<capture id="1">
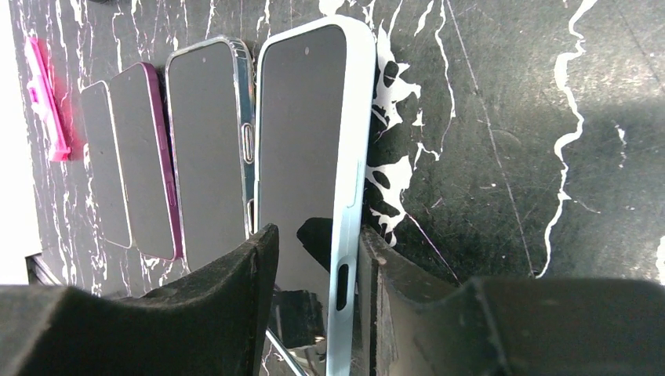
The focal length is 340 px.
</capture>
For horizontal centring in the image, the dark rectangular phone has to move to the right.
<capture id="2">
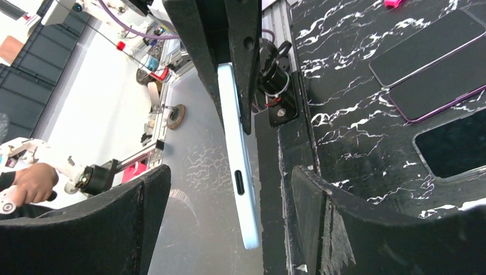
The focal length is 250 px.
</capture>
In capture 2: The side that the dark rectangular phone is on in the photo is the right.
